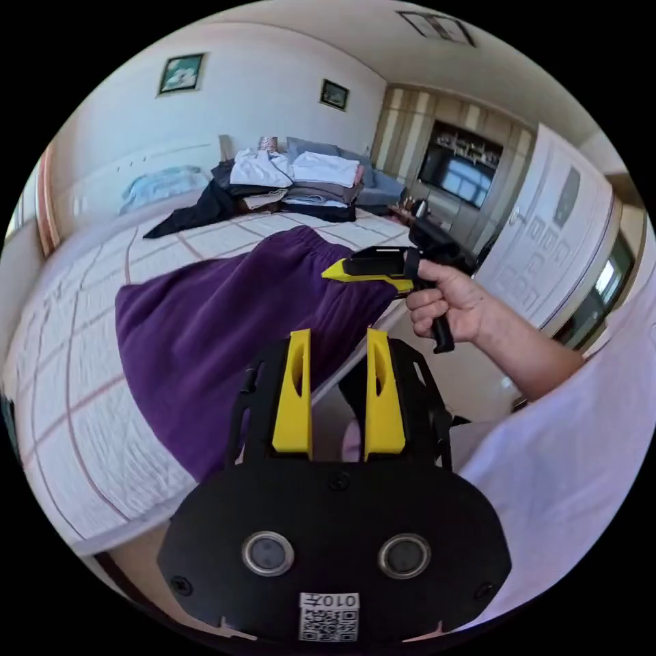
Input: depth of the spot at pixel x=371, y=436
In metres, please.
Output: 0.064 metres
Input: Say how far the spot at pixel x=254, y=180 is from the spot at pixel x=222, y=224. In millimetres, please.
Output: 207 millimetres
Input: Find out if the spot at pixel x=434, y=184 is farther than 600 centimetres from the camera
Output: nope
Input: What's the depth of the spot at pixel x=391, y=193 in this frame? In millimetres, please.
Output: 2712 millimetres
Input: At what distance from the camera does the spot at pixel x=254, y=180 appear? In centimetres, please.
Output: 55.0 centimetres
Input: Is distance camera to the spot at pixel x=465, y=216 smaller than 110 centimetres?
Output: nope
